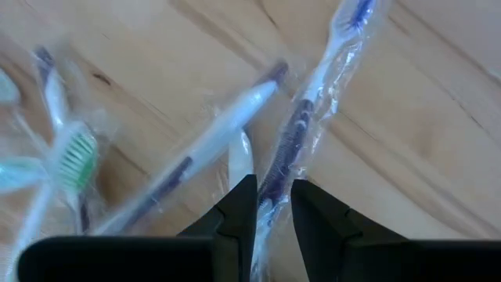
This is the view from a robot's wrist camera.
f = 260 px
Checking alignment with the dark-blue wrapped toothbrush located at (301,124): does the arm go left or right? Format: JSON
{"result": "right"}

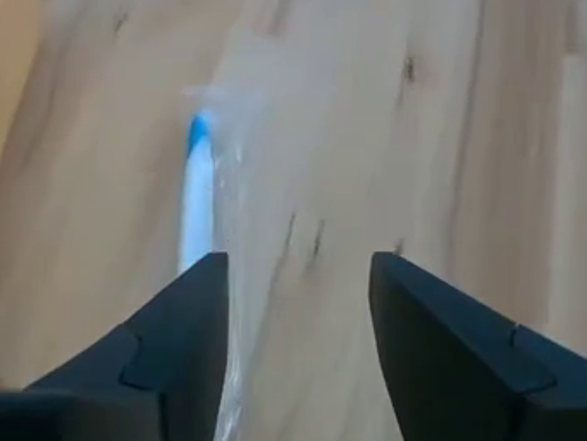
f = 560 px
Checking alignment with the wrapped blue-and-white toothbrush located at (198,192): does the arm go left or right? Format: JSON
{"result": "left"}

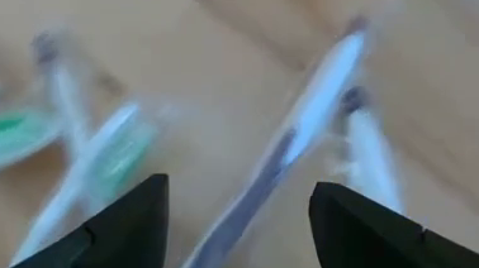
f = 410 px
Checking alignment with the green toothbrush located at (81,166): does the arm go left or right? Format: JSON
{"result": "left"}

